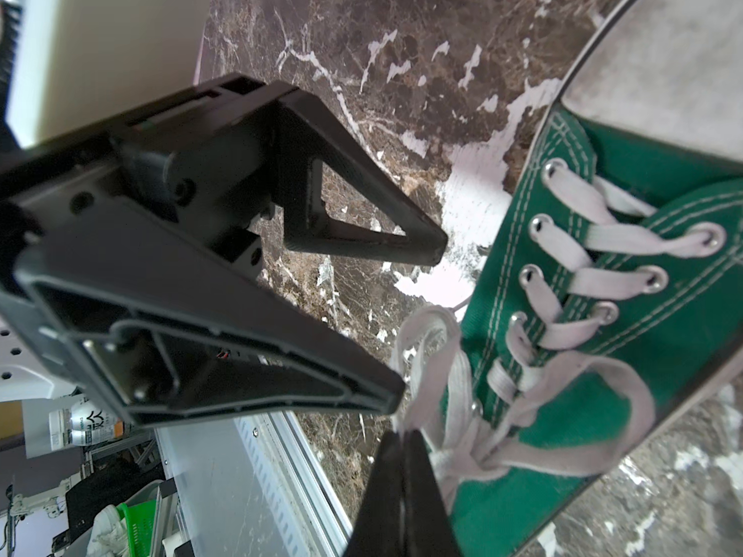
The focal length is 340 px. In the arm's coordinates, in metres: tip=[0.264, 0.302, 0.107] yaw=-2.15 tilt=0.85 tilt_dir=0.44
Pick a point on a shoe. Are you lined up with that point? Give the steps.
Shoe: at (693, 210)
Where the gripper would land if lowered vertically: (485, 392)
Offset right in the picture ≈ 0.058 m
Offset up in the picture ≈ 0.063 m
Picture right, in the arm's axes = (cos(yaw), sin(yaw)) = (cos(-2.15), sin(-2.15)) = (-0.547, -0.837)
Picture up, in the arm's axes = (-sin(yaw), cos(yaw)) = (0.837, -0.547)
Move = offset right × picture right + offset up × picture up = 0.058 × (-0.547, -0.837) + 0.063 × (0.837, -0.547) = (0.021, -0.083) m
New position = tip + move = (0.264, 0.302) + (0.021, -0.083) = (0.285, 0.219) m
Length of the move = √(0.021² + (-0.083)²) = 0.086 m
Lined up (within 0.02 m)? 0.086 ≥ 0.02, so no
